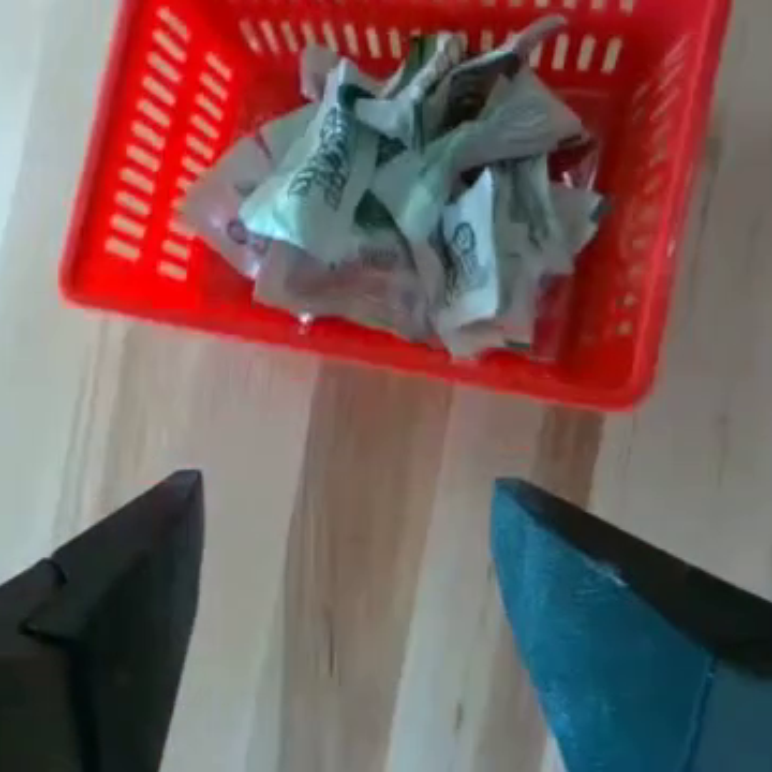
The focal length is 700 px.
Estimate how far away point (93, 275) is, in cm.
19.8
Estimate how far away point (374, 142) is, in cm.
20.5
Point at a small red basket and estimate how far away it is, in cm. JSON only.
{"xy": [200, 78], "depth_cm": 22.1}
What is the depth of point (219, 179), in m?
0.223
